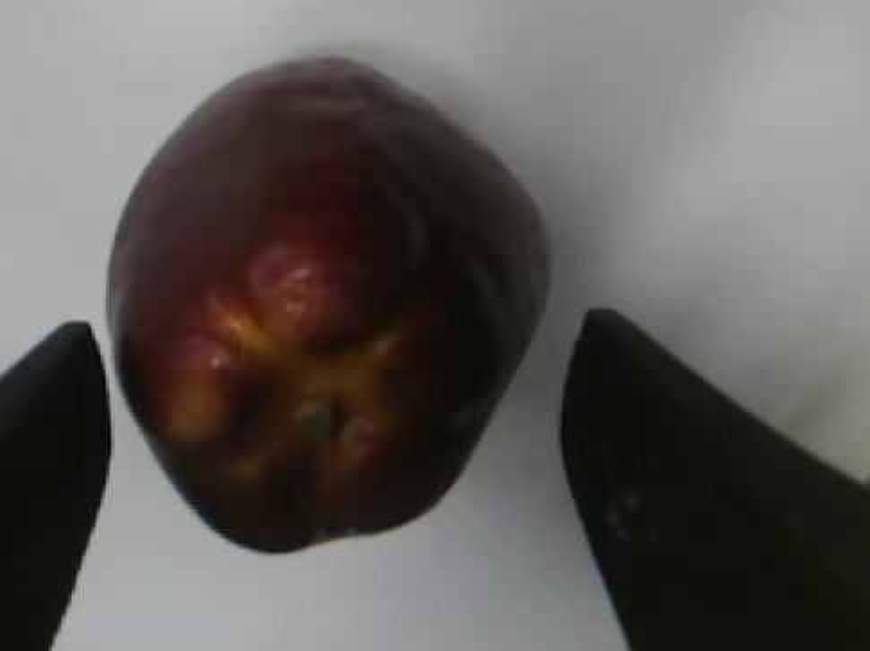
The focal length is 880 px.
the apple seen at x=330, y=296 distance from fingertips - 2.9 cm
